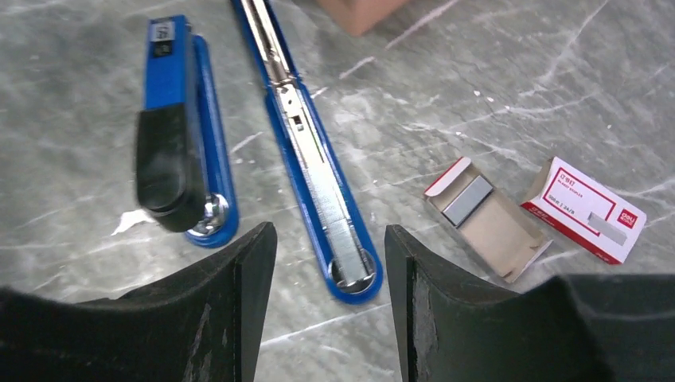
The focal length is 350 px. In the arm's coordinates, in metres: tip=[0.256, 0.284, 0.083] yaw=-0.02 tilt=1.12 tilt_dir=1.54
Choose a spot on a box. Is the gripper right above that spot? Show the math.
Box: pixel (568, 199)
Where the gripper would land: (332, 244)
Offset right in the image ≈ 0.152 m
Offset up in the image ≈ 0.030 m
Image right, in the arm's axes = (cos(yaw), sin(yaw)) = (cos(-0.02), sin(-0.02)) = (1.000, -0.020)
Image up, in the arm's axes = (-sin(yaw), cos(yaw)) = (0.020, 1.000)
Move = offset right × image right + offset up × image up = 0.152 × (1.000, -0.020) + 0.030 × (0.020, 1.000) = (0.153, 0.027) m
New position = tip + move = (0.256, 0.284) + (0.153, 0.027) = (0.409, 0.311) m
Length of the move = √(0.153² + 0.027²) = 0.155 m
Lined up (within 0.02 m)? 0.155 ≥ 0.02, so no
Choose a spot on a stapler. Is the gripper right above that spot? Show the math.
Stapler: pixel (184, 177)
Where the gripper would land: (332, 244)
Offset right in the image ≈ -0.073 m
Offset up in the image ≈ 0.029 m
Image right, in the arm's axes = (cos(yaw), sin(yaw)) = (cos(-0.02), sin(-0.02)) = (1.000, -0.020)
Image up, in the arm's axes = (-sin(yaw), cos(yaw)) = (0.020, 1.000)
Move = offset right × image right + offset up × image up = -0.073 × (1.000, -0.020) + 0.029 × (0.020, 1.000) = (-0.072, 0.030) m
New position = tip + move = (0.256, 0.284) + (-0.072, 0.030) = (0.184, 0.314) m
Length of the move = √((-0.072)² + 0.030²) = 0.078 m
Lined up (within 0.02 m)? 0.078 ≥ 0.02, so no
